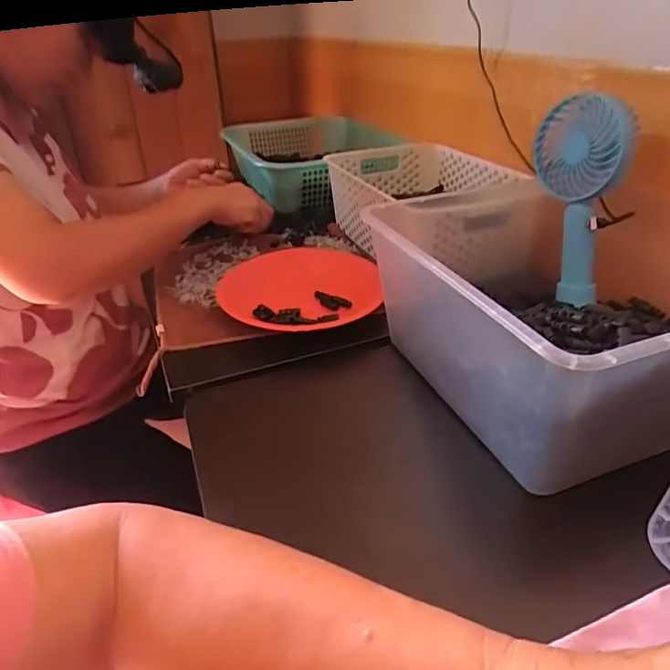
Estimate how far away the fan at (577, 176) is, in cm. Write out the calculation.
Opposite edges: (607, 94), (556, 300)
Actual span ≈ 22.3 cm
Span in the image = √((607 − 556)² + (300 − 94)²) = 212 px
Focal length ≈ 530 px
Depth = focal length × actual span / span in the image = 530 × 22.3 / 212 = 55.8 cm
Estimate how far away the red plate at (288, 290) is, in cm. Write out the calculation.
Opposite edges: (215, 298), (380, 281)
Actual span ≈ 19.9 cm
Span in the image = √((380 − 215)² + (298 − 281)²) = 166 px
Depth = focal length × actual span / span in the image = 530 × 19.9 / 166 = 63.5 cm
